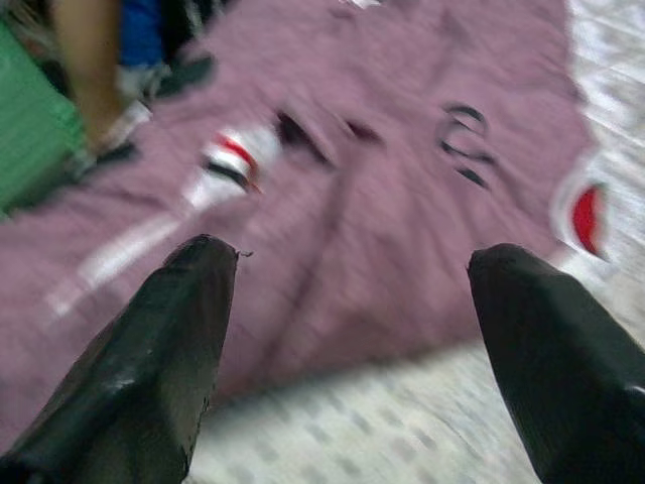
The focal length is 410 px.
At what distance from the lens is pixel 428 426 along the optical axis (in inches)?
8.37

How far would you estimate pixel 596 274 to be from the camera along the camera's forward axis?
9.88 inches

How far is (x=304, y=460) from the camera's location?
0.204 metres

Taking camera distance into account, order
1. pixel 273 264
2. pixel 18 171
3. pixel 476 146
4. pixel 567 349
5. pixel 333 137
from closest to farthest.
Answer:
pixel 567 349 → pixel 273 264 → pixel 333 137 → pixel 476 146 → pixel 18 171

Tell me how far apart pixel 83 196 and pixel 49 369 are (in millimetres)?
161

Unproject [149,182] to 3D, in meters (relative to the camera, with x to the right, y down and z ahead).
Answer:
(-0.120, -0.039, 0.285)

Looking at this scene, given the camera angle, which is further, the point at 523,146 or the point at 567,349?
the point at 523,146

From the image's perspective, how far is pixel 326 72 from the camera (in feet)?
1.262

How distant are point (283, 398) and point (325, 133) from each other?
0.466 ft

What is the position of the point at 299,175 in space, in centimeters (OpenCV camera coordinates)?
(-1.1, -3.0, 19.5)

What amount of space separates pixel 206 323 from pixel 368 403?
0.546ft

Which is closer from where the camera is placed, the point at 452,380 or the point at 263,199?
the point at 263,199

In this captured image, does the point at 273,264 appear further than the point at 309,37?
No

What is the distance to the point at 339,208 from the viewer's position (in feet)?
0.637

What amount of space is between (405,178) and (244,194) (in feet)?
0.290

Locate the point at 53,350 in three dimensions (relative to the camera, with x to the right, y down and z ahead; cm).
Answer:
(-10.6, 4.4, 16.3)

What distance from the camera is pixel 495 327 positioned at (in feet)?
0.296

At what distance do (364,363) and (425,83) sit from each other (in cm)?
25.6

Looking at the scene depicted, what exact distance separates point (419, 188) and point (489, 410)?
12.4 cm

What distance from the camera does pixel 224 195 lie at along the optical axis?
0.201 meters

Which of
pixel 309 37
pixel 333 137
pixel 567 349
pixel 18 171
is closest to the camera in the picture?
pixel 567 349

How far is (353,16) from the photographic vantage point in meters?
0.482

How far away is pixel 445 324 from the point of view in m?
0.220
